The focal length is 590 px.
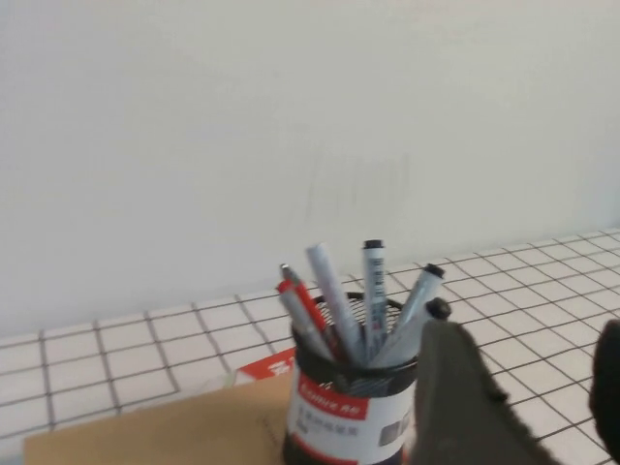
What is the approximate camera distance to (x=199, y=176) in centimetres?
53.3

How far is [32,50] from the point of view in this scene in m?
0.431

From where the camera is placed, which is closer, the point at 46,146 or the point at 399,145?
the point at 46,146

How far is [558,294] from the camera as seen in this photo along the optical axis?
0.674 metres

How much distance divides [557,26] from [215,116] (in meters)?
0.390

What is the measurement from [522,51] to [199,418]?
49.8 cm

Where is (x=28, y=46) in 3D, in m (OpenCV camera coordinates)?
(-0.200, -0.141, 0.429)

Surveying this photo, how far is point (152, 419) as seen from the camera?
40.8cm

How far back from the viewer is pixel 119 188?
1.660ft

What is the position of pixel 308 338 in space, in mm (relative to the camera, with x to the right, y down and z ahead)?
(3, 57, 337)

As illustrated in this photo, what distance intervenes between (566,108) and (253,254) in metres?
0.413

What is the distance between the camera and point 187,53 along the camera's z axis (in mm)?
480

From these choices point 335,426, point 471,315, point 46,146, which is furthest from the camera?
point 471,315

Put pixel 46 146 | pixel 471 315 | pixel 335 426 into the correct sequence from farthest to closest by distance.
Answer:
pixel 471 315 > pixel 46 146 > pixel 335 426

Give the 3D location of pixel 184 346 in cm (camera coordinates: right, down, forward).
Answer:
(-10.8, 9.6, 53.1)

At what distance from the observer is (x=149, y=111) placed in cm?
48.8

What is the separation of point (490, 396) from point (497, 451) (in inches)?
0.76

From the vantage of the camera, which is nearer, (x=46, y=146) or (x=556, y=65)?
(x=46, y=146)

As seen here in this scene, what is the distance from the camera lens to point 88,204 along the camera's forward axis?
500 mm

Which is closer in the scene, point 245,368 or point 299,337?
point 299,337

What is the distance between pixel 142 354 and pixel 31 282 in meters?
0.113

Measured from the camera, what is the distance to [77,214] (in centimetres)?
49.9

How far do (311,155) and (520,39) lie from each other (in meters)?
0.260
